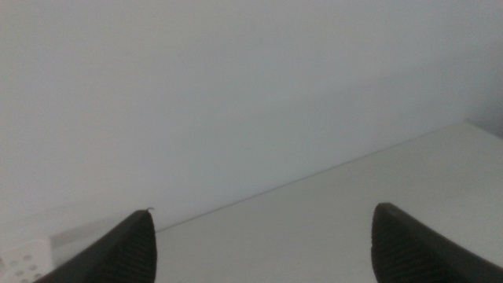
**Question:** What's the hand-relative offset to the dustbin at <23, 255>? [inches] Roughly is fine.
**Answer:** 11 in to the left, 9 in down and 10 in forward

